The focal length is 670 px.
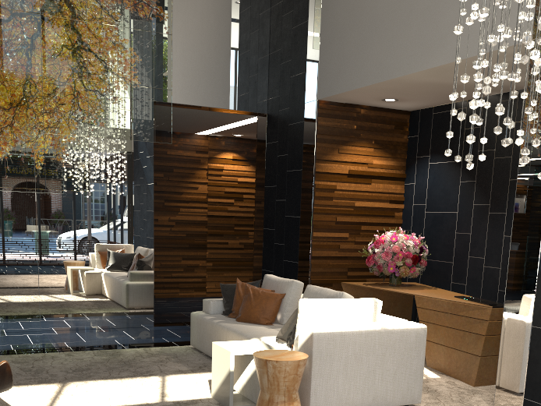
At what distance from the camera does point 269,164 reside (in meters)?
9.24

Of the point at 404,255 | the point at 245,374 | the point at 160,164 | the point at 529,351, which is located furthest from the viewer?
the point at 160,164

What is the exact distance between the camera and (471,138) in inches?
141

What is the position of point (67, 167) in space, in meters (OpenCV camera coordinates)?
(-2.13, -0.35, 7.36)

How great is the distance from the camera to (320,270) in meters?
8.13

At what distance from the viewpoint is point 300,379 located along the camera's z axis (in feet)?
15.0

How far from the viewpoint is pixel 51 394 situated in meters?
5.21

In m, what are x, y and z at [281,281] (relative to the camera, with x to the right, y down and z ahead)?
(0.10, 0.78, 6.77)

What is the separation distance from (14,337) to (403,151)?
5.16m

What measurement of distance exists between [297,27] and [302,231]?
94.8 inches

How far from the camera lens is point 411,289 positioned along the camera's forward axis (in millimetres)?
7320

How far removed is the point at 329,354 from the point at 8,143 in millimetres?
4193

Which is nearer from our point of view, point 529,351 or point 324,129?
point 529,351

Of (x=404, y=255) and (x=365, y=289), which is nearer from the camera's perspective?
(x=404, y=255)

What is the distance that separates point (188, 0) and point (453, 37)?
398 centimetres

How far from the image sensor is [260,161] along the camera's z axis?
9.50 m

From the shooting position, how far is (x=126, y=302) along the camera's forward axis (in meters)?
8.52

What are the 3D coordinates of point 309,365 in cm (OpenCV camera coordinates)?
(28, 117, 478)

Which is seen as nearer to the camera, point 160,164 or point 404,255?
point 404,255

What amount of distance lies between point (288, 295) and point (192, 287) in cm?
564

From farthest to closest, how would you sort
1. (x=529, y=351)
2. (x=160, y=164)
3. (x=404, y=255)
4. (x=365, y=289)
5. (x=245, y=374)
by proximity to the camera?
(x=160, y=164) > (x=365, y=289) > (x=404, y=255) > (x=245, y=374) > (x=529, y=351)

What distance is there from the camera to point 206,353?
684 centimetres

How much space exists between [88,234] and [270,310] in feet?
9.66
